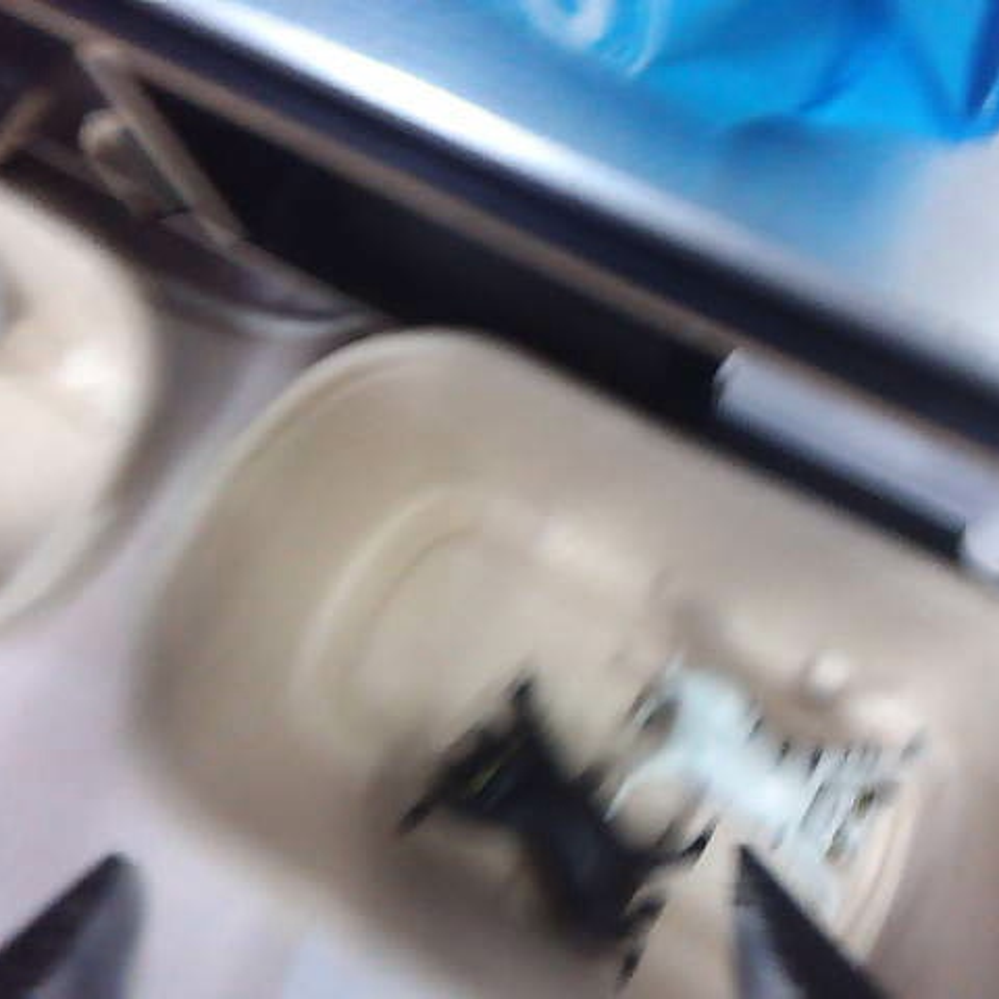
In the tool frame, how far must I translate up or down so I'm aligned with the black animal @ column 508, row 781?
7.9cm down
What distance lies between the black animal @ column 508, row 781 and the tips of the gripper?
11.4cm
